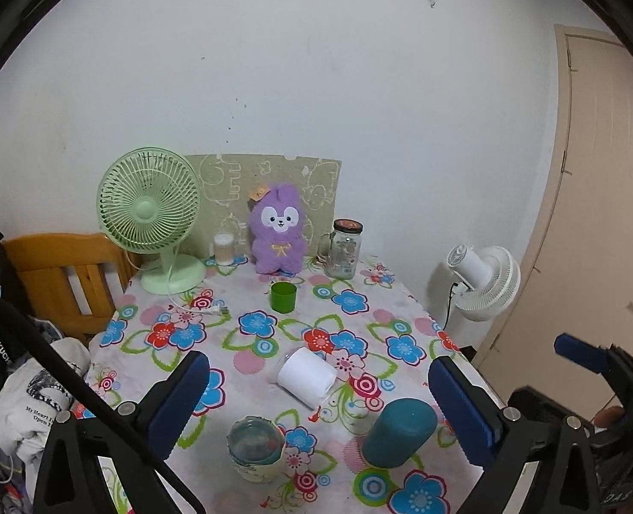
The 3D distance between pixel <532, 320> and pixel <371, 466> comes to 124 centimetres.
Pixel <501, 319> lies at roughly 118 centimetres from the camera.
The vector from pixel <445, 274> to pixel <305, 79> has a length of 87 centimetres.
The distance between the lens and pixel <532, 320> is 96 centimetres.
